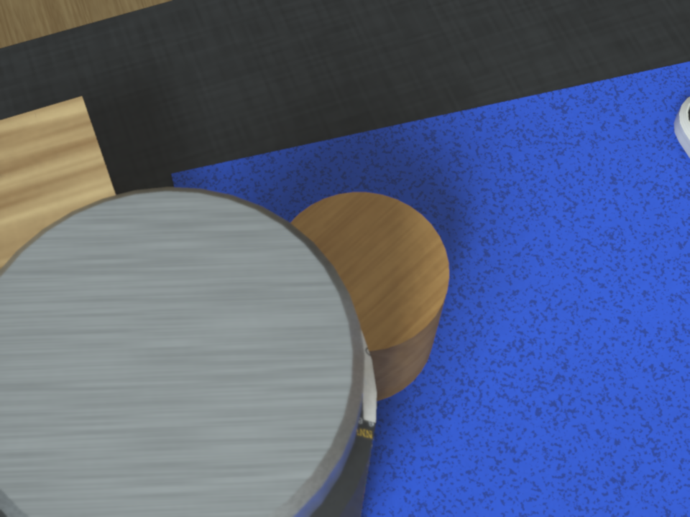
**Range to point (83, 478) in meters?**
0.158

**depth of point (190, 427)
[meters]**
0.162

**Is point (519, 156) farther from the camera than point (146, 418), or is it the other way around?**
point (519, 156)

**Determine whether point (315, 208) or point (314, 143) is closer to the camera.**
point (315, 208)

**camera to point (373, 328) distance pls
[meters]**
0.238

